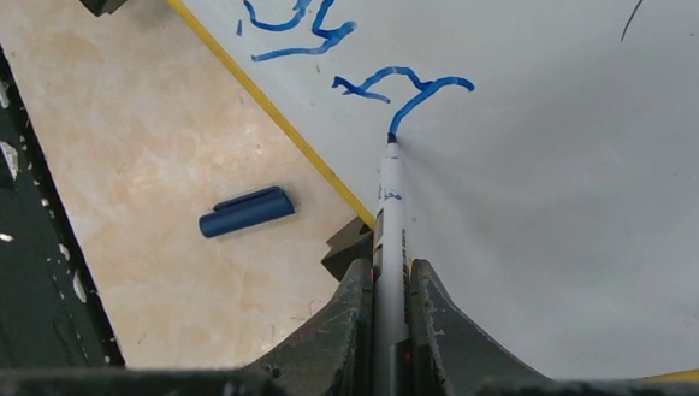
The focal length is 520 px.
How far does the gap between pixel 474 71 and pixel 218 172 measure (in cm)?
13.9

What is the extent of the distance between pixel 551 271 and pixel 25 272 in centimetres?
23.4

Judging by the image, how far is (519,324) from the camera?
198 millimetres

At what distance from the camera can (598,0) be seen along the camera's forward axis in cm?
11.8

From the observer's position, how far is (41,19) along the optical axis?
0.25 metres

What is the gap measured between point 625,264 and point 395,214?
74 mm

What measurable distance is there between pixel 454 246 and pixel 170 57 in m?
0.15

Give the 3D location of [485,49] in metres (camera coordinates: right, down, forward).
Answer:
(0.039, -0.042, 0.144)

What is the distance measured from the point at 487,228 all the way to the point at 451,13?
75 mm

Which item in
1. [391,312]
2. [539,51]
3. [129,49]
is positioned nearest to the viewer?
[391,312]

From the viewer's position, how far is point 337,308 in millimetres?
101

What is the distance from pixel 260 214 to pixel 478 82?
0.407 ft

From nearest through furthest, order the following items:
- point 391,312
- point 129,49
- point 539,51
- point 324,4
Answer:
1. point 391,312
2. point 539,51
3. point 324,4
4. point 129,49

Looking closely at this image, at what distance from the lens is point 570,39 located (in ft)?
0.42

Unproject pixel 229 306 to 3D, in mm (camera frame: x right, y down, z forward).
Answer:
(-56, 51, 253)

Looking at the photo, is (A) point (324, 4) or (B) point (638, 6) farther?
(A) point (324, 4)

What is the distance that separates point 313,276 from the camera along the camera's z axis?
249mm

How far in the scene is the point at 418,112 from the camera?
0.17m

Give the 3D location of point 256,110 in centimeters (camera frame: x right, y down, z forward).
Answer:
(-4.1, -4.0, 24.3)

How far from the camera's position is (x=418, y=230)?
204 mm

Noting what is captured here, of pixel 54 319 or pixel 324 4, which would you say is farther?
pixel 54 319

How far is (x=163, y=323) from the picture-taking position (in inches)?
10.08

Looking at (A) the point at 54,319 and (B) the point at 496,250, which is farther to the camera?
(A) the point at 54,319
